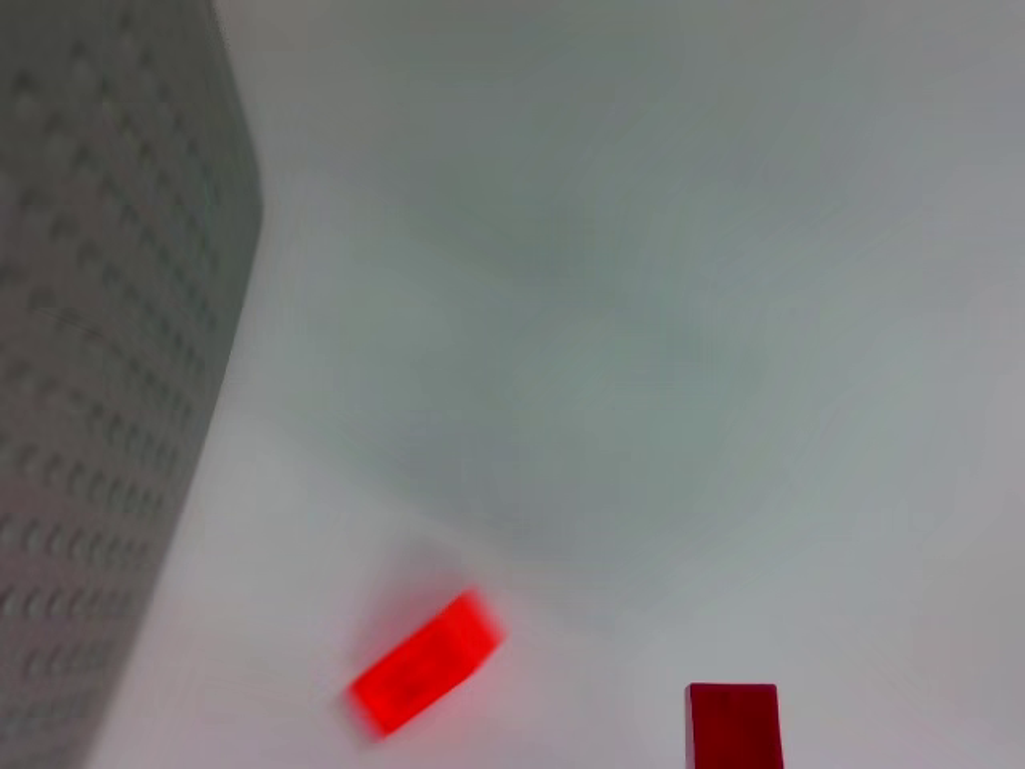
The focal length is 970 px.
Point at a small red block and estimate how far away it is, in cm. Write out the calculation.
Pixel: (450, 648)
Opposite edges: (365, 715), (487, 617)
Size in pixels = sqrt((487 - 365)^2 + (715 - 617)^2) = 156 px
True size ≈ 3.8 cm
Distance from the camera = focal length * true size / size in pixels = 970 * 3.8 / 156 = 23.6 cm
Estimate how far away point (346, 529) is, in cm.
25.0
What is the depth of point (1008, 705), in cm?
25.9
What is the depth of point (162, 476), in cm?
20.9
